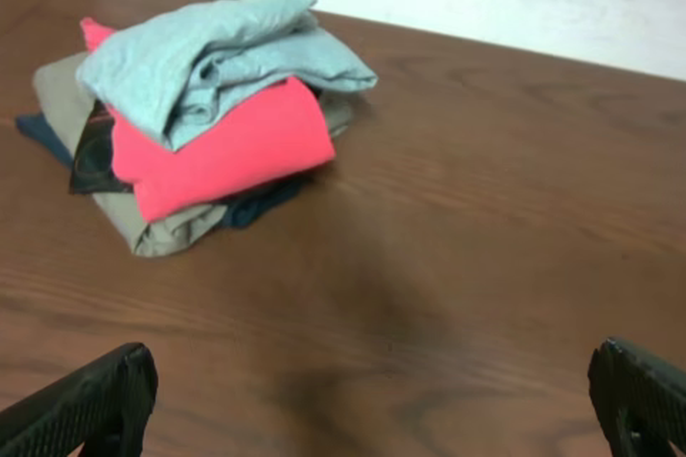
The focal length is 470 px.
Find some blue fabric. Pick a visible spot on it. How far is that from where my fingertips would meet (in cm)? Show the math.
Where the fingertips would meet: at (370, 364), depth ≈ 9.5 cm
Blue fabric: at (178, 66), depth ≈ 35.5 cm
Ahead = object depth − fingertip depth = 35.5 − 9.5 = 26.0 cm
Right of the fingertips ≈ -15.0 cm
Down from the fingertips ≈ -13.6 cm
Straight-line distance = √(ahead² + right² + down²) = √(26.0² + (-15.0)² + (-13.6)²) = 33.0 cm
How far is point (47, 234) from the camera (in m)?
0.432
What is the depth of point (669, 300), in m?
0.461
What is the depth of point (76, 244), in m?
0.429
